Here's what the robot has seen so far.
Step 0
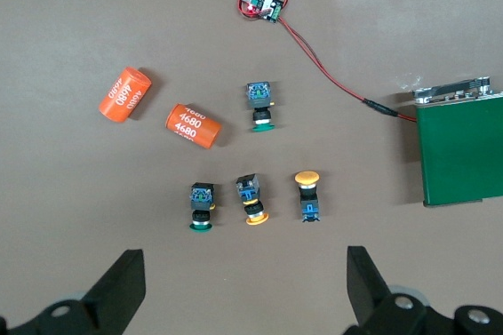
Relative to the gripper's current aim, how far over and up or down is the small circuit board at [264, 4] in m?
right by 0.003 / up by 0.217
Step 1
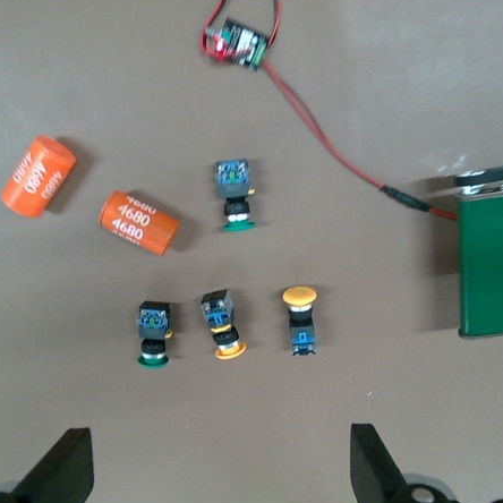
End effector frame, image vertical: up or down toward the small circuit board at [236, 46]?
up
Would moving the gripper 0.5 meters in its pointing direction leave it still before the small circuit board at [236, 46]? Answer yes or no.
No
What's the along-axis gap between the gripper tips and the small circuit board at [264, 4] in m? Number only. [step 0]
0.393
